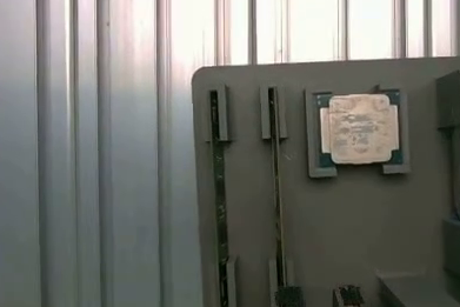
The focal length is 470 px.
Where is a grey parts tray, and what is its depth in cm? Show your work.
Position in the image: (325, 159)
Edges: (199, 216), (452, 205)
Apparent size = √((452 - 199)² + (216 - 205)²) = 253 px
Real size ≈ 16.7 cm
Depth = focal length × real size / apparent size = 470 × 16.7 / 253 = 31.0 cm
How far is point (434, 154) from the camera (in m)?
0.30
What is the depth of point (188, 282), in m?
0.31
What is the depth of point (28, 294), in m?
0.30
